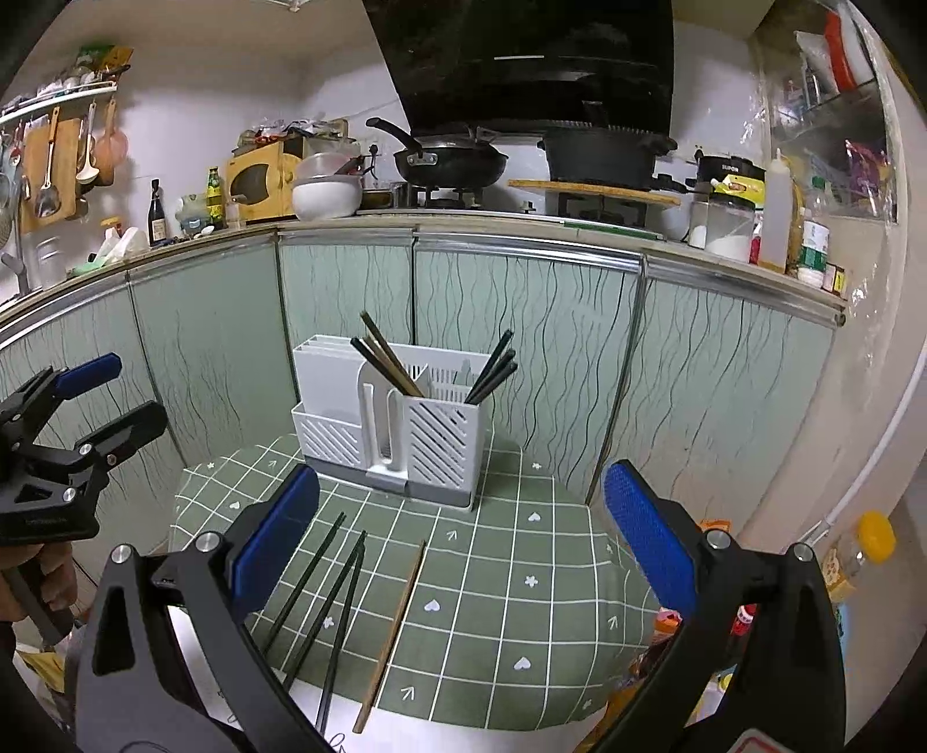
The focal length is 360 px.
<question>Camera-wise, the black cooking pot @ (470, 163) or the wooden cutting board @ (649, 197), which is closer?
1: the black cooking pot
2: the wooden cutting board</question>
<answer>2: the wooden cutting board</answer>
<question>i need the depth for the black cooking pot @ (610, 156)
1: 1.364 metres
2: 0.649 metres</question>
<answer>2: 0.649 metres</answer>
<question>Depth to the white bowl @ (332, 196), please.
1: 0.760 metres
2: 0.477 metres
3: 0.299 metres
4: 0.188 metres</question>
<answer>1: 0.760 metres</answer>
